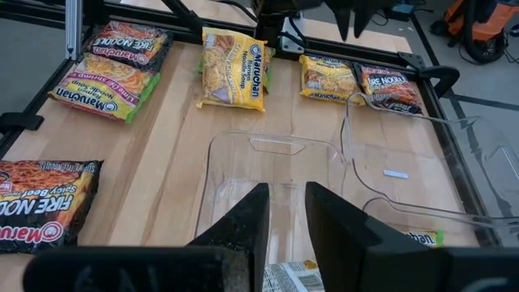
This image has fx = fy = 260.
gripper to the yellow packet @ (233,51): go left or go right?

Left

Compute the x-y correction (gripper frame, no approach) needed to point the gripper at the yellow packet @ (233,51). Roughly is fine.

6cm left / 5cm up

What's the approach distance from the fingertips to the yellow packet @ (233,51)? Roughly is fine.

About 40cm

